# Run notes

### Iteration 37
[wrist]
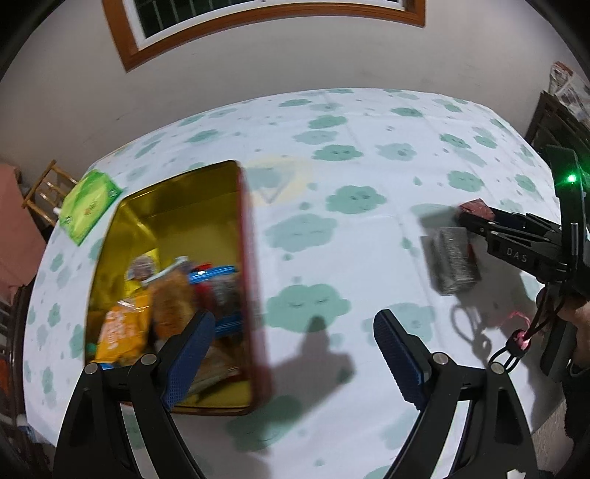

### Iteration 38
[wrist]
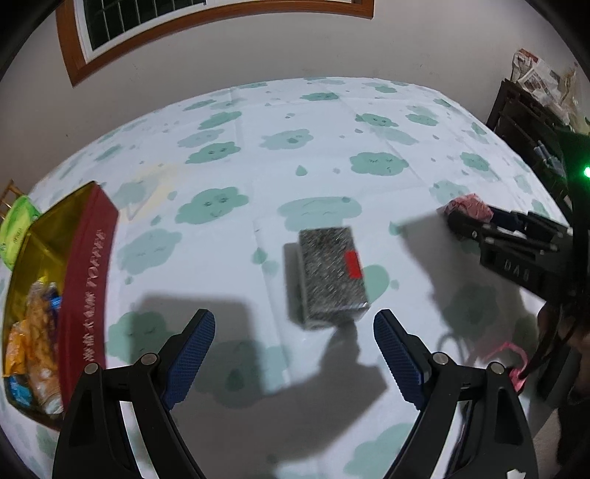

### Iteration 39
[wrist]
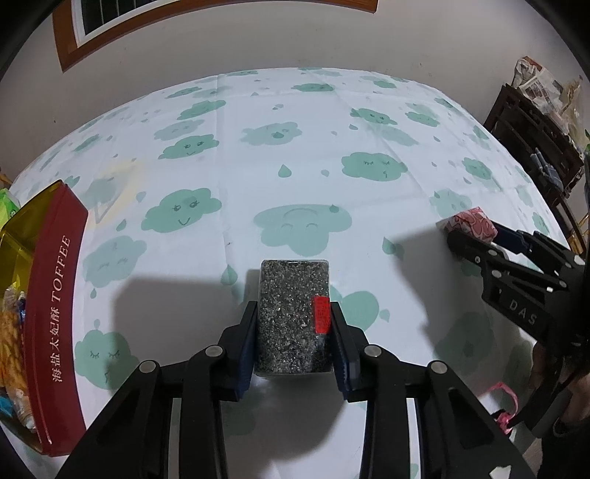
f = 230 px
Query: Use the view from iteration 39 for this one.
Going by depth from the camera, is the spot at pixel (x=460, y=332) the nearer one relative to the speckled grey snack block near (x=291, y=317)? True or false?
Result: false
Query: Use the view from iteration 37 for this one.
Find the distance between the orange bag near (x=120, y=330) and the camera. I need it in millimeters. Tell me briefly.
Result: Close to 138 millimetres.
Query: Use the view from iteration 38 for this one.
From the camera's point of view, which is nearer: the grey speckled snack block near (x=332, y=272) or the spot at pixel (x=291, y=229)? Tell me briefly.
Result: The grey speckled snack block near (x=332, y=272), I think.
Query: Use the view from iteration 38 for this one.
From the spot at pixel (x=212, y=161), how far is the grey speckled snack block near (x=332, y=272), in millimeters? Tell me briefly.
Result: It comes to 189 millimetres.
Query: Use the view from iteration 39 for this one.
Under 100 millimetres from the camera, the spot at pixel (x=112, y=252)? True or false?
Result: false
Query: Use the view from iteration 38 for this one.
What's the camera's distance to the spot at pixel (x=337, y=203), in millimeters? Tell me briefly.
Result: The spot at pixel (x=337, y=203) sits about 191 millimetres away.
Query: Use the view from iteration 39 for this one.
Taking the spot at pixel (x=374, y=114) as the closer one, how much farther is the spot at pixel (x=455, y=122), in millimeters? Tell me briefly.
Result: The spot at pixel (x=455, y=122) is farther by 43 millimetres.
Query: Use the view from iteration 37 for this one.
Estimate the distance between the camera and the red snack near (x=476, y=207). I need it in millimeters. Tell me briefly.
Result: 188 millimetres or so.
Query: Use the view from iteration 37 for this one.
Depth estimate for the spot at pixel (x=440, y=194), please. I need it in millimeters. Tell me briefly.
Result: The depth is 234 millimetres.
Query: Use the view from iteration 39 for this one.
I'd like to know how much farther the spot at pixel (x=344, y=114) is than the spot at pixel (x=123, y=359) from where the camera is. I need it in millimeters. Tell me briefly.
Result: My estimate is 147 millimetres.
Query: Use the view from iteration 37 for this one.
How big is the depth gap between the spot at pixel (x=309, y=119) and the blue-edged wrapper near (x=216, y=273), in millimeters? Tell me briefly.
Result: Roughly 171 millimetres.
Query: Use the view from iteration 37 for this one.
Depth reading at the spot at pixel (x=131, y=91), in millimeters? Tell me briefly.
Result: The spot at pixel (x=131, y=91) sits about 731 millimetres away.
